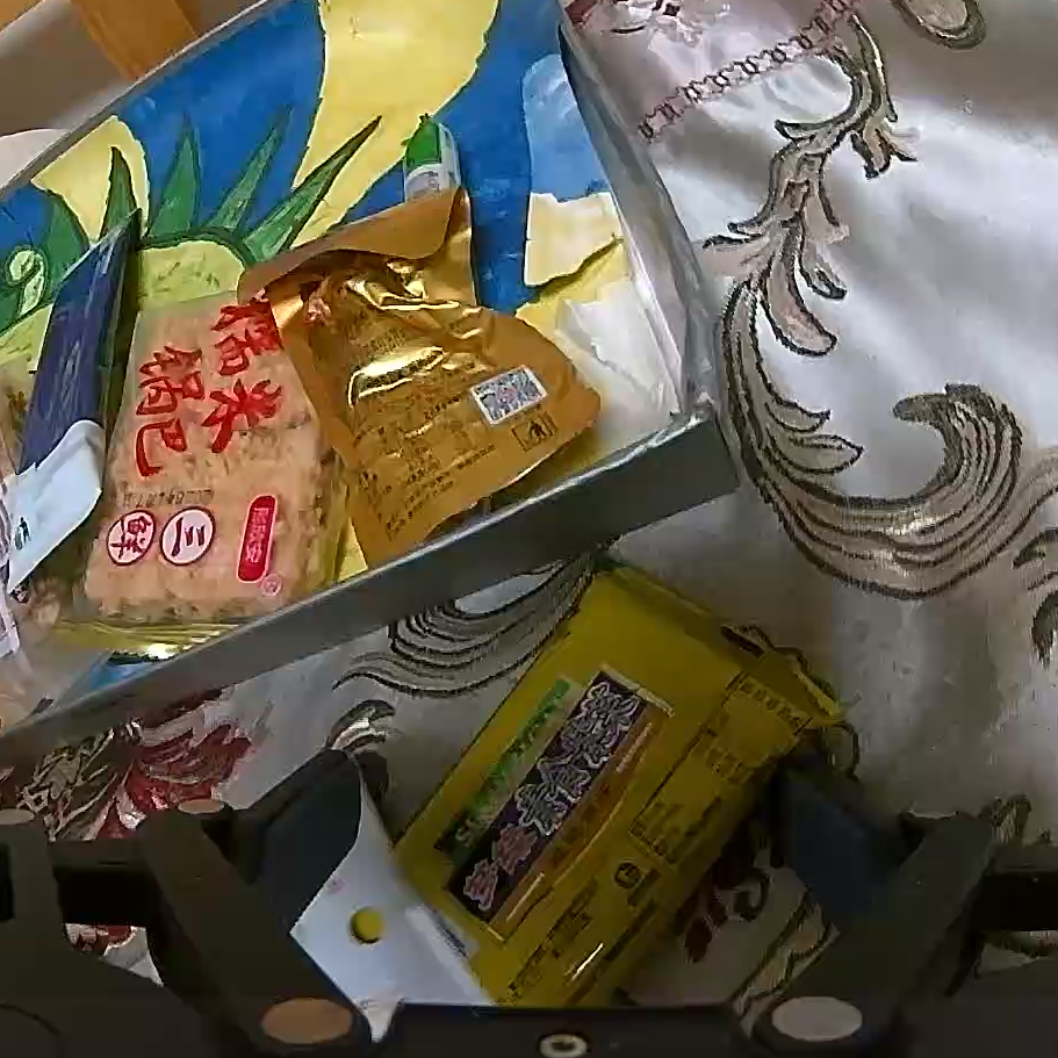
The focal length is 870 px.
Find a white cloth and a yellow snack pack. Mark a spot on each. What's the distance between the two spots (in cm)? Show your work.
White cloth: pixel (1019, 343), depth ≈ 15.5 cm
Yellow snack pack: pixel (613, 784), depth ≈ 15.2 cm
Offset across the image ≈ 11.8 cm
Depth offset = 15.5 - 15.2 = 0.3 cm
Total distance = √(offset across the image² + depth offset²) = √(11.8² + 0.3²) = 11.8 cm
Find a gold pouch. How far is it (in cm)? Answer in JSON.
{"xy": [427, 389], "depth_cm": 18.6}
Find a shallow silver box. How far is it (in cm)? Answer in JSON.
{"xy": [578, 494], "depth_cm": 16.4}
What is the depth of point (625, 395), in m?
0.190
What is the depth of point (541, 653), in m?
0.174
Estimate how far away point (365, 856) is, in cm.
16.0
